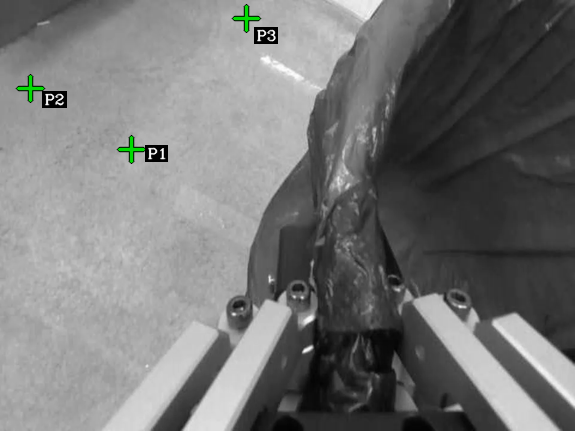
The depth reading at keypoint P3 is 31.4 inches.
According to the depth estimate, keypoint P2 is 18.8 inches from the camera.
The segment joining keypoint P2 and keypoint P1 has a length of 7.0 inches.
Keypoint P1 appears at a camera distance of 19.4 inches.
